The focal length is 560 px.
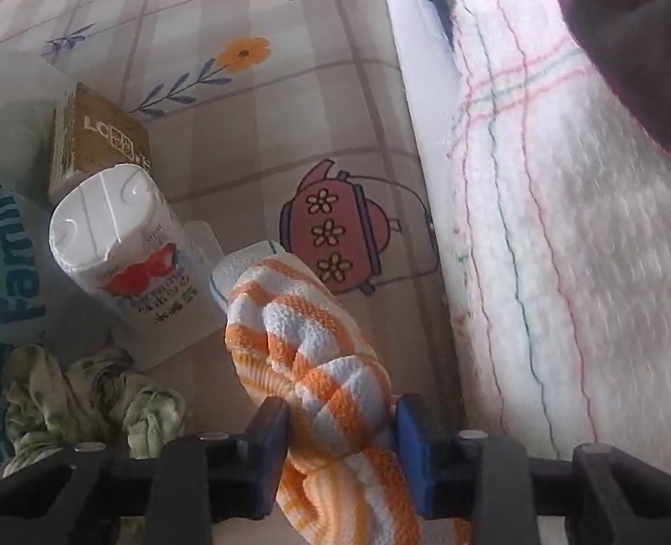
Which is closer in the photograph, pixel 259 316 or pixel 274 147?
pixel 259 316

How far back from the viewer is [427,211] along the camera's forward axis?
0.834 ft

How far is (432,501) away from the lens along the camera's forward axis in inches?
3.58

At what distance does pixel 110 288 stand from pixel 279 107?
6.05 inches

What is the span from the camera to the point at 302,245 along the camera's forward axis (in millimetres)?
253

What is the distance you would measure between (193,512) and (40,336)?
0.185 meters

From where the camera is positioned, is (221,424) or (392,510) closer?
(392,510)

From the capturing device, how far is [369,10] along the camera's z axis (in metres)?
0.345

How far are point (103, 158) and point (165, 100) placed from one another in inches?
3.54

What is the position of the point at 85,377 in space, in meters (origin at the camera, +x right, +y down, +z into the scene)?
(-0.096, 0.040, 0.200)

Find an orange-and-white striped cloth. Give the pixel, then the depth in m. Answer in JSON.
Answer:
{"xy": [309, 362], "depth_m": 0.130}

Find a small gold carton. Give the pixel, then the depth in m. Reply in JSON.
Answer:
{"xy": [94, 142], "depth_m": 0.257}

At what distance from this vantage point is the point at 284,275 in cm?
15.0

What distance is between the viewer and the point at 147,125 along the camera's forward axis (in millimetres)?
321

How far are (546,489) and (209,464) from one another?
0.184ft

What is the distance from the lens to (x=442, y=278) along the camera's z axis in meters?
0.230

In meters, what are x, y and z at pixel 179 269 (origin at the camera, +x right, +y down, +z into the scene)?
(-0.060, -0.001, 0.213)

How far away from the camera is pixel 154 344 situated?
22.4 cm

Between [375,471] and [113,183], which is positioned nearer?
[375,471]
